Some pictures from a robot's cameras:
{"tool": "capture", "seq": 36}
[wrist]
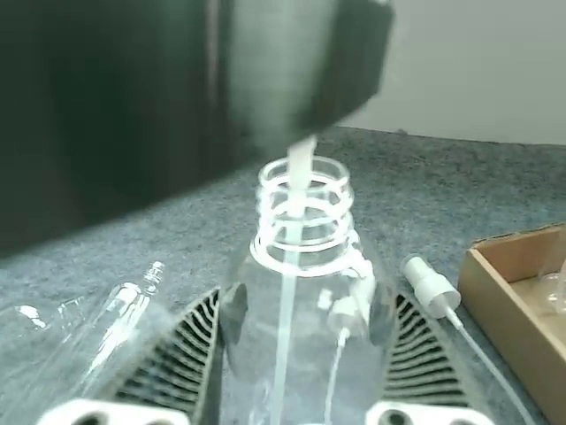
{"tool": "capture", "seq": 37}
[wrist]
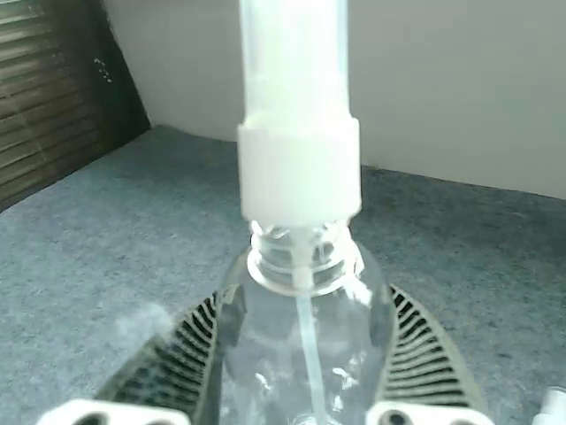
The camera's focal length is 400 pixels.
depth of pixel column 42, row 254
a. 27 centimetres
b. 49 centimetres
b. 49 centimetres
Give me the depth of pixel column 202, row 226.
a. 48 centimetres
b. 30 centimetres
a. 48 centimetres
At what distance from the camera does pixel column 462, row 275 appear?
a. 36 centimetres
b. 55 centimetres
a. 36 centimetres
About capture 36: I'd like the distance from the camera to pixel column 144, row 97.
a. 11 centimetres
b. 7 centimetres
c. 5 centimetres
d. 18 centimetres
b. 7 centimetres
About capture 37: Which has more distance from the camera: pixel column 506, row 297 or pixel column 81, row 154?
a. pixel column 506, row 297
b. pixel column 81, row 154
b. pixel column 81, row 154
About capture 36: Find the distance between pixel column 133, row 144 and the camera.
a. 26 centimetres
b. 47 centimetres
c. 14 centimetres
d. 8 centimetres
d. 8 centimetres
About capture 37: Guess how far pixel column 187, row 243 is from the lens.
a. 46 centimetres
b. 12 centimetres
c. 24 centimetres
a. 46 centimetres
